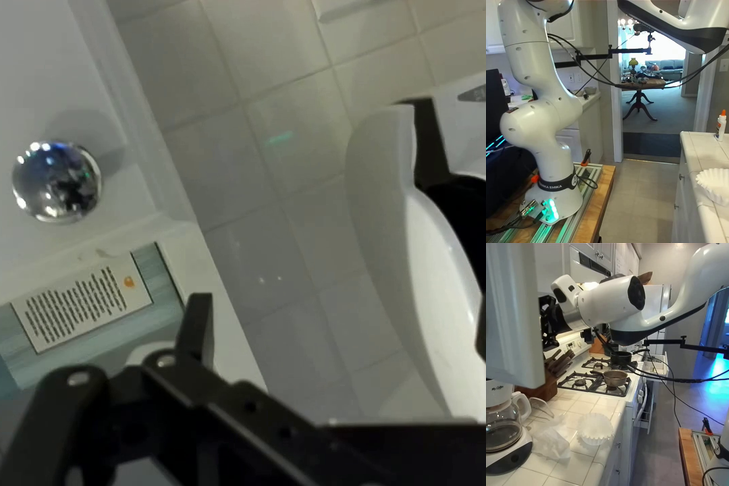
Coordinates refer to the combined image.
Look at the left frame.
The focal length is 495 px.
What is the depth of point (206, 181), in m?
0.514
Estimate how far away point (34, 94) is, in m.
0.191
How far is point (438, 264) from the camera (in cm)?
25.2
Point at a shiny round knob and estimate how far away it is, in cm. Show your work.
Position in the image: (57, 182)
Endpoints: (12, 182), (100, 182)
Apparent size = 100 - 12 = 88 px
Actual size ~ 3.1 cm
Depth = focal length * actual size / apparent size = 495 * 3.1 / 88 = 17.4 cm
